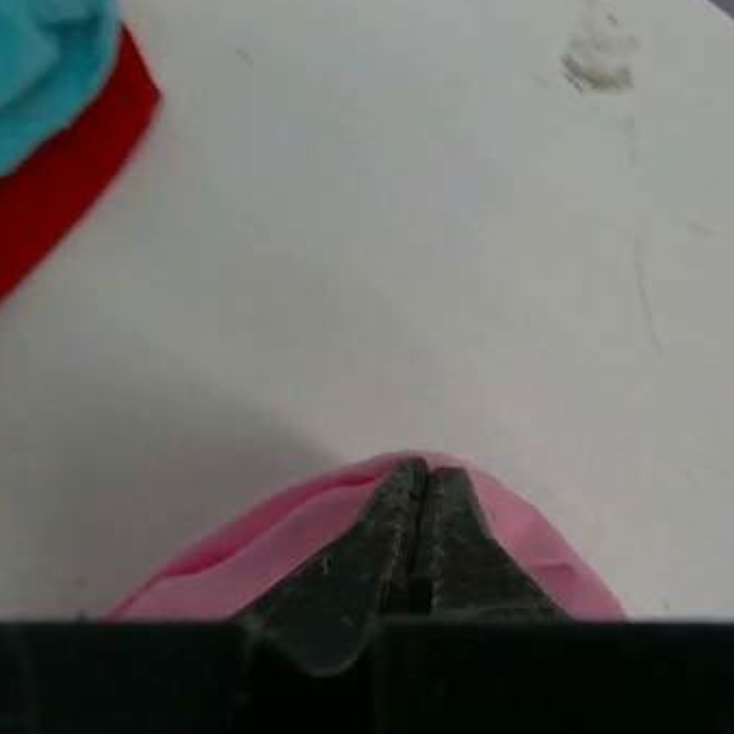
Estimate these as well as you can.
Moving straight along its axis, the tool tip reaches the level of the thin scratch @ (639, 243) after 5.6 inches.
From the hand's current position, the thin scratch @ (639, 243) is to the right.
